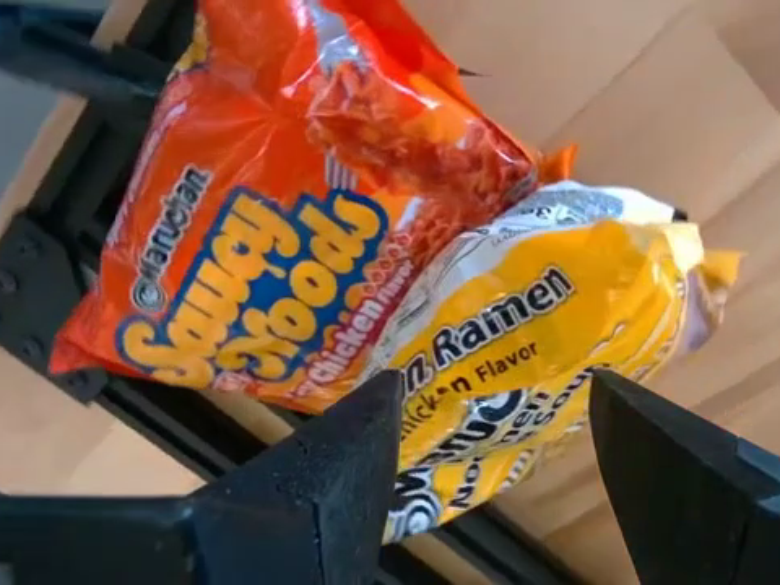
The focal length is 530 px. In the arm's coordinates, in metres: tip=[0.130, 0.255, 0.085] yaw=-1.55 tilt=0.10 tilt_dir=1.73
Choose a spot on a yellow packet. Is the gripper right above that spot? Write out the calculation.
Yellow packet: pixel (553, 351)
Spot straight below the gripper: (494, 355)
Gap right in the image ≈ 0.014 m
Gap up in the image ≈ 0.003 m
Image right, in the arm's axes = (cos(yaw), sin(yaw)) = (cos(-1.55), sin(-1.55)) = (0.021, -1.000)
Image up, in the arm's axes = (-sin(yaw), cos(yaw)) = (1.000, 0.021)
Move = gap right × image right + gap up × image up = 0.014 × (0.021, -1.000) + 0.003 × (1.000, 0.021) = (0.003, -0.014) m
Target = tip + move = (0.130, 0.255) + (0.003, -0.014) = (0.133, 0.241) m
Distance to move = √(0.003² + (-0.014)²) = 0.014 m
Lined up (within 0.02 m)? 0.014 < 0.02, so yes
